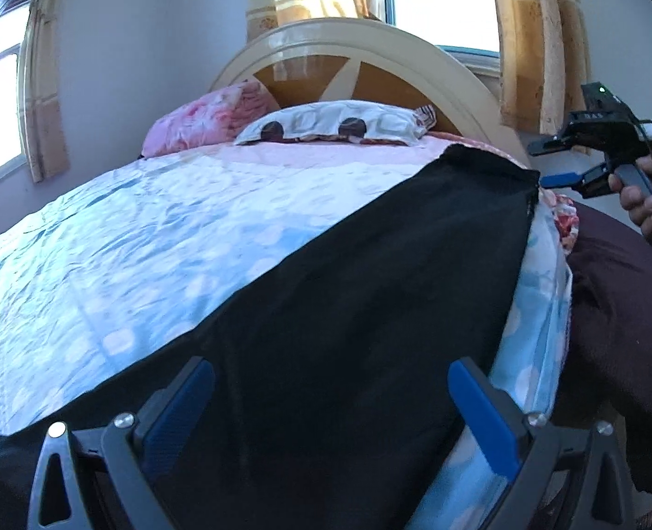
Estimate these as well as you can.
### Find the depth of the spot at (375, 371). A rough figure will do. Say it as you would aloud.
fifteen centimetres

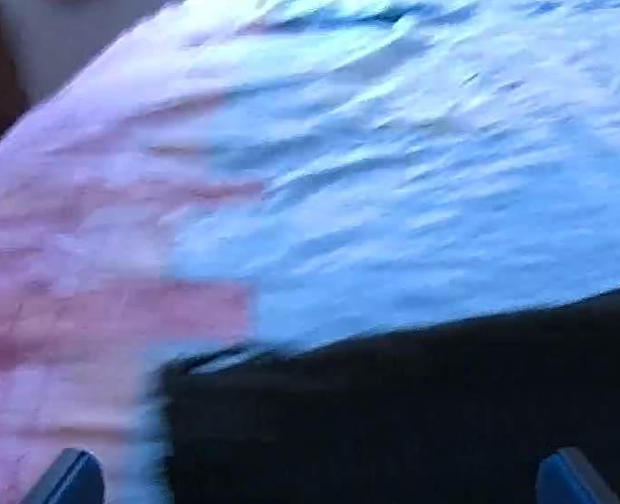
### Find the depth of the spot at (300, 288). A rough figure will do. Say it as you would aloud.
twenty-seven centimetres

